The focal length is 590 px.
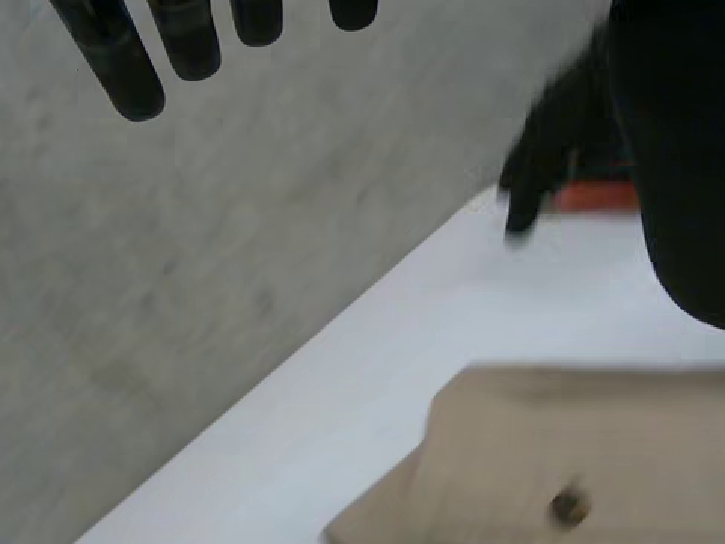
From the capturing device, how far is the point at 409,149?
0.87m

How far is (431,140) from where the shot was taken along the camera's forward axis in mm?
895

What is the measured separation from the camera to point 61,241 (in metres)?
0.58

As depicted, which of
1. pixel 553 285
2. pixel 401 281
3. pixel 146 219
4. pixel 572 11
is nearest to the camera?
pixel 553 285

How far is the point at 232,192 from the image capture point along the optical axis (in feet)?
2.26

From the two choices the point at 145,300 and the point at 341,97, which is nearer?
the point at 145,300

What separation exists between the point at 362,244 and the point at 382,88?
0.764ft

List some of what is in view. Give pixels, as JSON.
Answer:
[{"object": "garment", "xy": [639, 511]}]

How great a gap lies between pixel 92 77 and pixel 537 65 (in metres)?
0.79

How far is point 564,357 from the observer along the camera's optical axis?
434 millimetres

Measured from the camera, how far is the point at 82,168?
591mm

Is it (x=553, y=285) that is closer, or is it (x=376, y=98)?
(x=553, y=285)

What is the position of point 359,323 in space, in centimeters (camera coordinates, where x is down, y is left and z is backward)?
(6.0, 0.3, -70.5)

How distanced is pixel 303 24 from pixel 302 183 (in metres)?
0.21

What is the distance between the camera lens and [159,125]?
25.20 inches

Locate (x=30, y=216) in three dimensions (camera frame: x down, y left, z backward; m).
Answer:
(-0.053, 0.316, -0.562)

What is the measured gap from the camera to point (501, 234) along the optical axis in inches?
28.66

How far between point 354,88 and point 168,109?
0.27 metres
